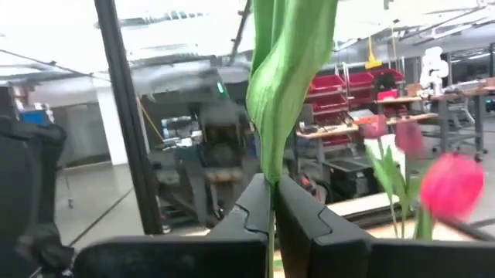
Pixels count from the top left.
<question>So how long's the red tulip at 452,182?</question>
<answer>2.0 inches.</answer>
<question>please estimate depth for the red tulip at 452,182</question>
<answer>7.1 inches or so.</answer>
